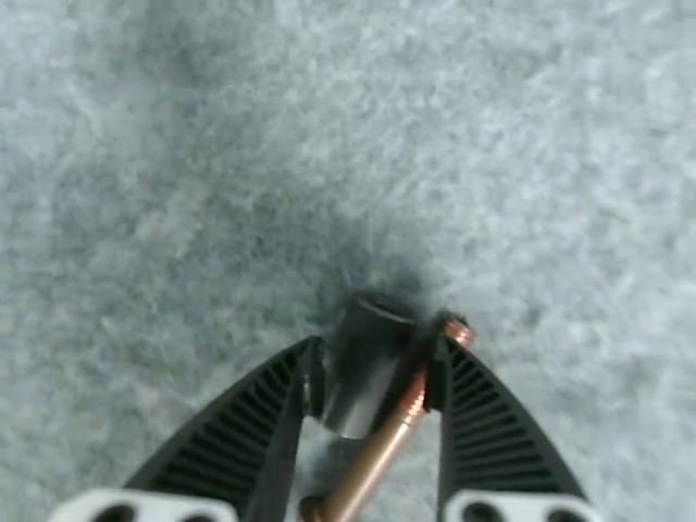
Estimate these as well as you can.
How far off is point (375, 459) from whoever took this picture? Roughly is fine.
13 centimeters
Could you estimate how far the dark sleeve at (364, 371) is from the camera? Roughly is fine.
12 centimeters
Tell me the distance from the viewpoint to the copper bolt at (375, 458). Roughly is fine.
13 centimeters
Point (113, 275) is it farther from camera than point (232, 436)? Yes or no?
yes
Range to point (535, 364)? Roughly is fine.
13 centimeters
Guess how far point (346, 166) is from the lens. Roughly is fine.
13 centimeters
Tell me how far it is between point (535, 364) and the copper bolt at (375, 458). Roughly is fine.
5 centimeters
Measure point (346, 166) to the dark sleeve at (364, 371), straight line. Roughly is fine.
5 centimeters
